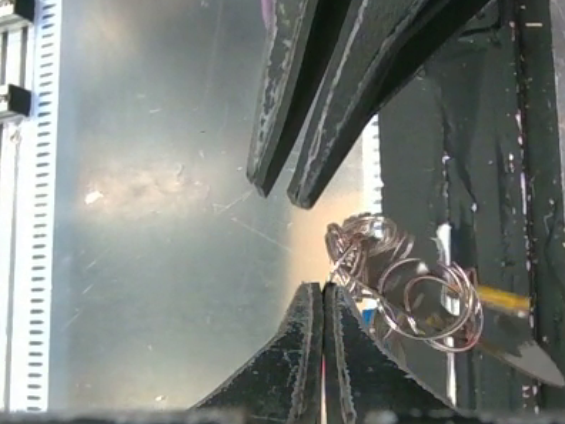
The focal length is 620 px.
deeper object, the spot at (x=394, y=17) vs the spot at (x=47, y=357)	the spot at (x=47, y=357)
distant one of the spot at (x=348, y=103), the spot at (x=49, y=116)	the spot at (x=49, y=116)
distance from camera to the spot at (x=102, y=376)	60 cm
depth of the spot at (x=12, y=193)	68 cm
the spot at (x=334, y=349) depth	10 cm
